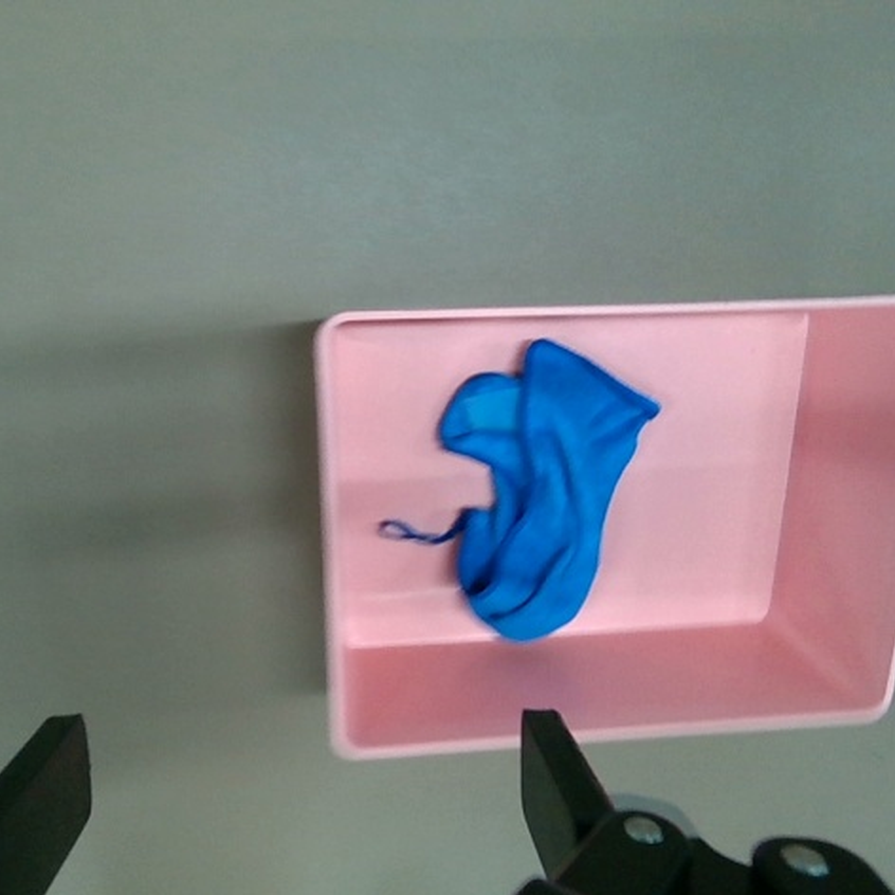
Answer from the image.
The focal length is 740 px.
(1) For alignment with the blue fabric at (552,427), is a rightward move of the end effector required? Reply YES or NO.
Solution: YES.
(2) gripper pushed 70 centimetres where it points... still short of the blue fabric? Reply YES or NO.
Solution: NO.
